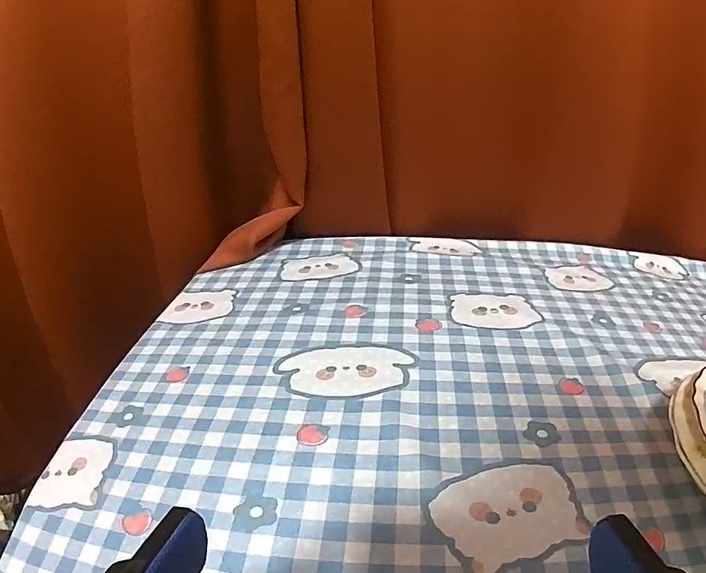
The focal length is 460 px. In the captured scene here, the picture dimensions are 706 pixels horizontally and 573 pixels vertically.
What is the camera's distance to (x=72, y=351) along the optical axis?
0.689 metres

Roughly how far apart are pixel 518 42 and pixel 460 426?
483mm

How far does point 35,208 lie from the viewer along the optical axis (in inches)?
23.00

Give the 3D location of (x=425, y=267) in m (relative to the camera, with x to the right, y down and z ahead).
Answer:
(0.089, -0.025, 0.576)

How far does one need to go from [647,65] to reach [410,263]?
17.50 inches

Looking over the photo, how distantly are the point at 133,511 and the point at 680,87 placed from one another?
784mm

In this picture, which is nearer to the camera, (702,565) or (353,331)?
(702,565)

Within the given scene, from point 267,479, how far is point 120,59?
0.545 m

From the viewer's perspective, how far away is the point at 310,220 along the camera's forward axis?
0.656 metres

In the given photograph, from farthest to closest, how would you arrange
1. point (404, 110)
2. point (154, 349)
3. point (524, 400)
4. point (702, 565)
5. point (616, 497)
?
point (404, 110) → point (154, 349) → point (524, 400) → point (616, 497) → point (702, 565)

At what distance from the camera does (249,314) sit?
484 millimetres

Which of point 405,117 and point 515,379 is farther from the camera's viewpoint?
point 405,117

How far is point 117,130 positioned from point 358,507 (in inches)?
22.08

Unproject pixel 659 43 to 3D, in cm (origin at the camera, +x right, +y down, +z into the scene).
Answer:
(39.8, -36.4, 47.0)

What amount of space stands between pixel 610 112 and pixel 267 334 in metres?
0.530

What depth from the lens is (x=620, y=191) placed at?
0.594m

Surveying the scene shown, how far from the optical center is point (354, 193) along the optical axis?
2.068 ft

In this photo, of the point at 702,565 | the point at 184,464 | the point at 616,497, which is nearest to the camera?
the point at 702,565

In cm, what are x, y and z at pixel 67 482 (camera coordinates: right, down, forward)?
(-21.9, 13.3, 27.6)

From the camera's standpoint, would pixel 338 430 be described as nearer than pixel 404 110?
Yes

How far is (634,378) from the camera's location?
35.5 centimetres

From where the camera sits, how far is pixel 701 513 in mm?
220

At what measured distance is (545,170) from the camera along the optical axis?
596mm
